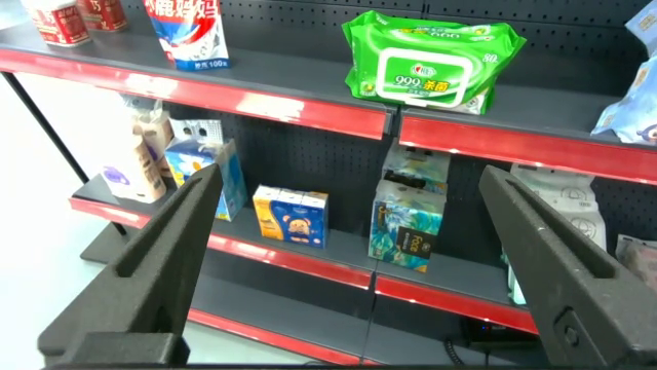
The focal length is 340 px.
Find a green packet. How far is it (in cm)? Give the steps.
Location: (429, 63)
Endpoints: (353, 55), (500, 69)
Span in pixels = √((500 − 353)² + (69 − 55)²) = 148 px
Actual span ≈ 18.6 cm
Depth = focal length × actual span ÷ span in pixels = 340 × 18.6 ÷ 148 = 42.7 cm
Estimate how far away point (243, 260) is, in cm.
113.8
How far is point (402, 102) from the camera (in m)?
0.47
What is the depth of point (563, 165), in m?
0.44
